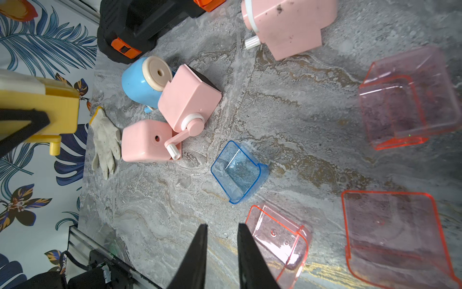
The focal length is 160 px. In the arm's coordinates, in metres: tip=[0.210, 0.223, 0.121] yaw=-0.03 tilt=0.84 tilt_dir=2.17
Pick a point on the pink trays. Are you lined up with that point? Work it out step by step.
Pink trays: pixel (279, 240)
Where the gripper would land if it went straight down: (278, 204)
Error right in the image ≈ -0.001 m
Error up in the image ≈ -0.036 m
Image right, in the arm's axes = (cos(yaw), sin(yaw)) = (cos(-0.03), sin(-0.03)) = (1.000, -0.030)
Image up, in the arm's axes = (-sin(yaw), cos(yaw)) = (0.030, 1.000)
Move = error right × image right + error up × image up = -0.001 × (1.000, -0.030) + (-0.036) × (0.030, 1.000) = (-0.002, -0.036) m
New position = tip + move = (0.210, 0.223) + (-0.002, -0.036) = (0.208, 0.187) m
Distance to move = √((-0.002)² + (-0.036)²) = 0.036 m
Lined up (within 0.02 m)? 0.036 ≥ 0.02, so no
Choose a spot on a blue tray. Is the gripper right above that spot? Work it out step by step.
Blue tray: pixel (239, 172)
Where the gripper would land if it went straight down: (278, 204)
Error right in the image ≈ -0.051 m
Error up in the image ≈ 0.034 m
Image right, in the arm's axes = (cos(yaw), sin(yaw)) = (cos(-0.03), sin(-0.03)) = (1.000, -0.030)
Image up, in the arm's axes = (-sin(yaw), cos(yaw)) = (0.030, 1.000)
Move = error right × image right + error up × image up = -0.051 × (1.000, -0.030) + 0.034 × (0.030, 1.000) = (-0.050, 0.036) m
New position = tip + move = (0.210, 0.223) + (-0.050, 0.036) = (0.160, 0.259) m
Distance to move = √((-0.050)² + 0.036²) = 0.062 m
Lined up (within 0.02 m)? 0.062 ≥ 0.02, so no
